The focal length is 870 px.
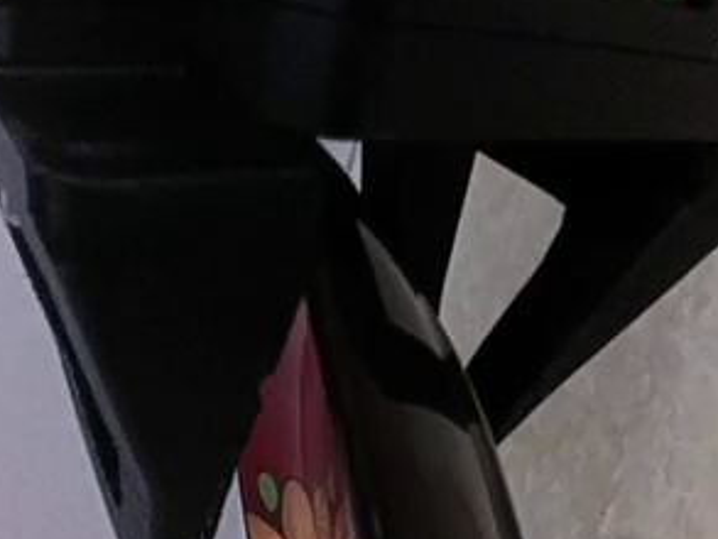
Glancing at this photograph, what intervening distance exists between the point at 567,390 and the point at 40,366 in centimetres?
33.1

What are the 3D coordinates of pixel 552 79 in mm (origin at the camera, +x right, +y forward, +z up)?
(17, 75, 17)

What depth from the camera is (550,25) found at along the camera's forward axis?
73 mm

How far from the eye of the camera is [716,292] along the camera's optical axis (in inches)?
12.19

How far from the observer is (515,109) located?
7.5cm

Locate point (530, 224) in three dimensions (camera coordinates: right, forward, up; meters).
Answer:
(0.082, 0.410, 0.022)

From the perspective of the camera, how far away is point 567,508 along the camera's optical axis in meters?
0.347

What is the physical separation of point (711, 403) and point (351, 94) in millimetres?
274

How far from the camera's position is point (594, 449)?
13.51 inches

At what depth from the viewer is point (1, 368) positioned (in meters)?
0.509

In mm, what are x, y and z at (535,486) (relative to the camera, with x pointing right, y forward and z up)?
(76, 366, -95)

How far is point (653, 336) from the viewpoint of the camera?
0.331 meters

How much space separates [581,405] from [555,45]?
301 millimetres

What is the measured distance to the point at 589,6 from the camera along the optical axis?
0.074 m

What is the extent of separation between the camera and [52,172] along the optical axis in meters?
0.069
